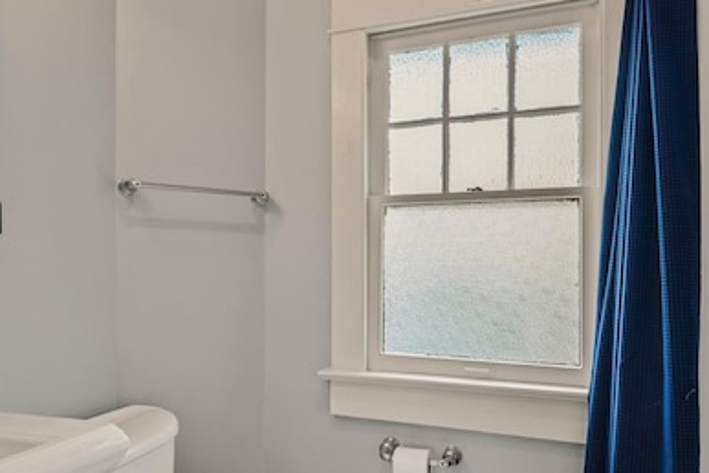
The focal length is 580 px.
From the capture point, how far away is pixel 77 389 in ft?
5.42

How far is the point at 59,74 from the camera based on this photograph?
1.60m

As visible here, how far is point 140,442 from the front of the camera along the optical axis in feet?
4.69

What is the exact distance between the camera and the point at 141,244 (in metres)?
1.82

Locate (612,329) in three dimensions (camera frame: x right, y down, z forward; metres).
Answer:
(0.63, 0.23, 1.47)

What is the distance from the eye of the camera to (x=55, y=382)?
158 cm

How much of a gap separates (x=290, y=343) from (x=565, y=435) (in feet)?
2.86

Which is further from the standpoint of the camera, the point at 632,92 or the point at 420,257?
the point at 420,257

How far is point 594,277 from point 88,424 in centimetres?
132

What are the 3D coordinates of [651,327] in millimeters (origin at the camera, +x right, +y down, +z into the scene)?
(683, 211, 1387)

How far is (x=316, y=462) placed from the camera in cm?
189

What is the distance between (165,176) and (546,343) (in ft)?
4.14

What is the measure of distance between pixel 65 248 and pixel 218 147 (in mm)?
575

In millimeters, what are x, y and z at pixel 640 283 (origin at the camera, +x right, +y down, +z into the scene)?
(660, 110, 1394)

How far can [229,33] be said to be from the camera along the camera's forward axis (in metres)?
1.93

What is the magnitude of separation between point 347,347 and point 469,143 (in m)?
0.73

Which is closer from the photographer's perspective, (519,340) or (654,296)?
(654,296)

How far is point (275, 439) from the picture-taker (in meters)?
1.95

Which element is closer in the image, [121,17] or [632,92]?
[632,92]

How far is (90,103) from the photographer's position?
1712 millimetres

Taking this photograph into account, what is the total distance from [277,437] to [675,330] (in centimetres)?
124
